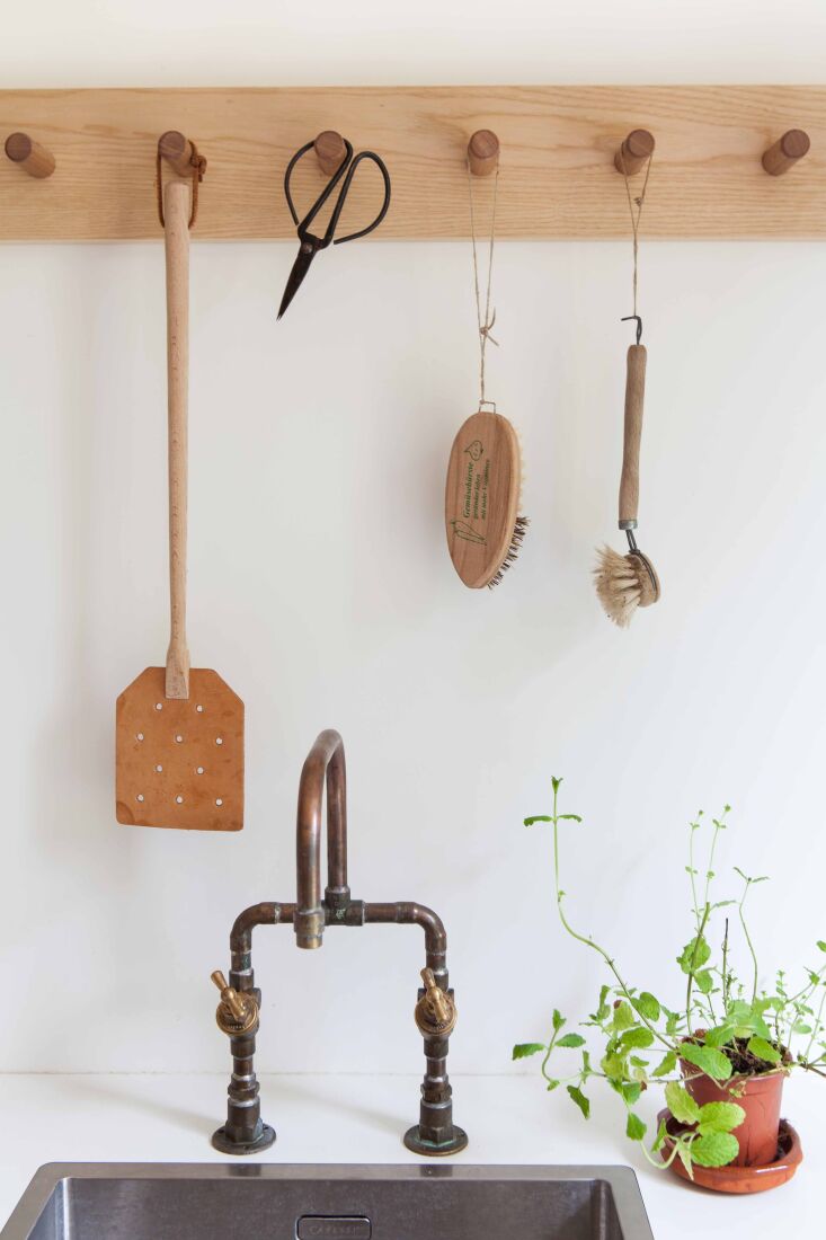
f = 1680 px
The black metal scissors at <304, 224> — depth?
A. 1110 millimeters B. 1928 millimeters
A. 1110 millimeters
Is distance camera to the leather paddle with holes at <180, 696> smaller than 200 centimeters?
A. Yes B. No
A. Yes
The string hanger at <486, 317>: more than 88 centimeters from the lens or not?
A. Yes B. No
A. Yes
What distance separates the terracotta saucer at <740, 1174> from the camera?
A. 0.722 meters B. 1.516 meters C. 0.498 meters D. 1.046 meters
D. 1.046 meters
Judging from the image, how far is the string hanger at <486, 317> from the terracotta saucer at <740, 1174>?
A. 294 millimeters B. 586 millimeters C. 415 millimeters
B. 586 millimeters
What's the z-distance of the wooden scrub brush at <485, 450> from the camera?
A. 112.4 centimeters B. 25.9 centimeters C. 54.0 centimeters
A. 112.4 centimeters
